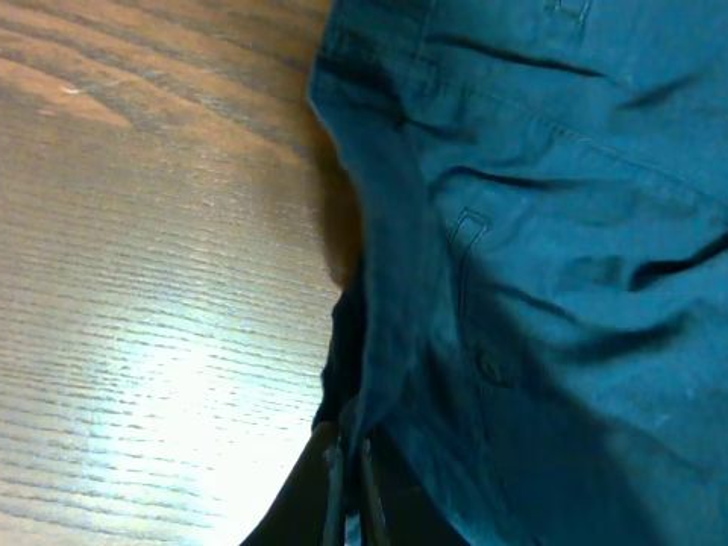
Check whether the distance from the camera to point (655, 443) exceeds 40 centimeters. No.
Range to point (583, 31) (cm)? Around 22.3 centimeters.
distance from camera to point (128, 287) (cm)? Around 20.5 centimeters.
